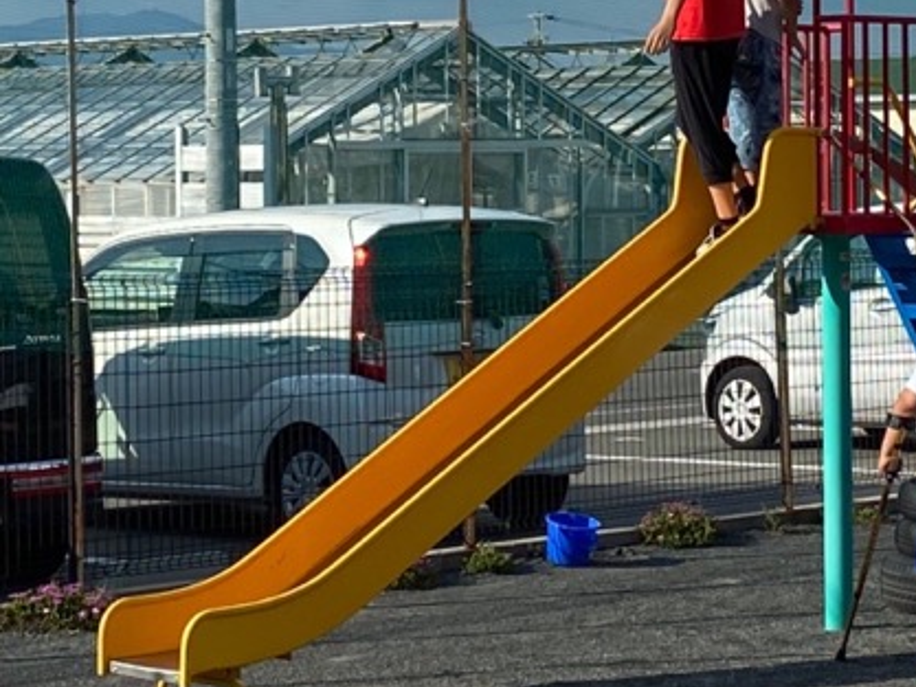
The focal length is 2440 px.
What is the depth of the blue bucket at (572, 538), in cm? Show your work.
Opposite edges: (572, 511), (572, 567)
True size ≈ 27.1 cm
Apparent size = 567 − 511 = 56 px
Distance = focal length × true size / apparent size = 2440 × 27.1 / 56 = 1180.8 cm
